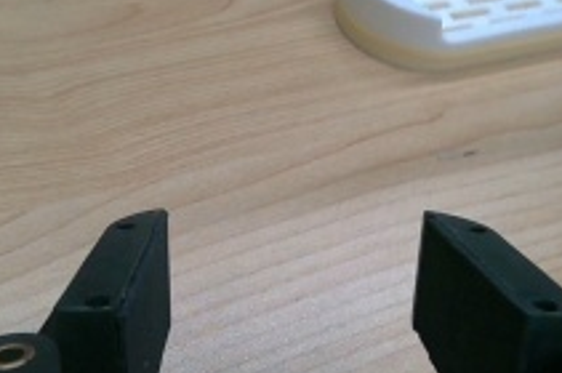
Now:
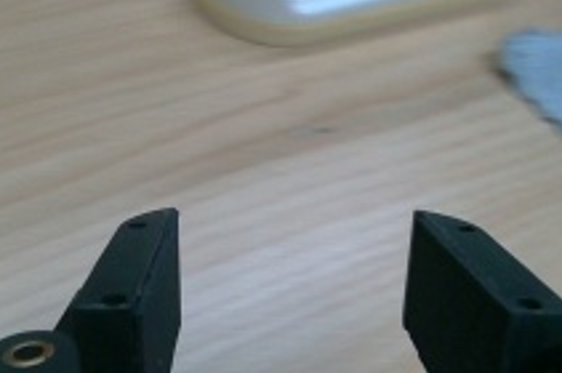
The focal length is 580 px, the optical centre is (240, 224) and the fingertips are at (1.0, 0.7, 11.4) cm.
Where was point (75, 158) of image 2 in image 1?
[245, 166]
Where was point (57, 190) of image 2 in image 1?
[231, 194]
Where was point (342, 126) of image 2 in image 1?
[485, 150]
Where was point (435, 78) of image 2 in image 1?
out of view
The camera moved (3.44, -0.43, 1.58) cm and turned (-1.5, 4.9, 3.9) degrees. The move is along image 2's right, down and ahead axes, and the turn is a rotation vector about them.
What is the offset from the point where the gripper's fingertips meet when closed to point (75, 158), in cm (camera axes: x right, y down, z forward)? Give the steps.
In image 1: (245, 166)
Lens distortion: small
Without the rotation = (245, 166) rotated by (1.5, -4.9, -3.9) degrees = (191, 152)
Shift in x = 191 - 75 = 116 px
Pixels from centre = 191 - 240 = -49 px
Depth = (focal length · move right - pixels from centre · move ahead) / shift = (580 · 3.44 - (-49) · 1.58) / 116 = (1995.2 - (-77.42)) / 116 = 2072.62 / 116 = 17.9 cm
Right of the camera = (x - centre x) · depth / focal length = (75 - 240) · 17.9 / 580 = -5.1 cm
Down from the camera = (y - centre y) · depth / focal length = (158 - 224) · 17.9 / 580 = -2.0 cm
From the fingertips = (right, down, depth) - fingertips = (-5.1, -2.0, 17.9) - (1.0, 0.7, 11.4) = (-6.1, -2.7, 6.5) cm
Between the fingers? no
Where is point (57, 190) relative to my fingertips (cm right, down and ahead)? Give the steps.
In image 1: (231, 194)
Lens distortion: small
Without the rotation = (231, 194) rotated by (1.5, -4.9, -3.9) degrees = (179, 181)
Shift in x = 179 - 57 = 122 px
Pixels from centre = 179 - 240 = -61 px
Depth = (focal length · move right - pixels from centre · move ahead) / shift = (580 · 3.44 - (-61) · 1.58) / 122 = (1995.2 - (-96.38)) / 122 = 2091.58 / 122 = 17.1 cm
Right of the camera = (x - centre x) · depth / focal length = (57 - 240) · 17.1 / 580 = -5.4 cm
Down from the camera = (y - centre y) · depth / focal length = (190 - 224) · 17.1 / 580 = -1.0 cm
From the fingertips = (right, down, depth) - fingertips = (-5.4, -1.0, 17.1) - (1.0, 0.7, 11.4) = (-6.4, -1.7, 5.7) cm
Between the fingers? no
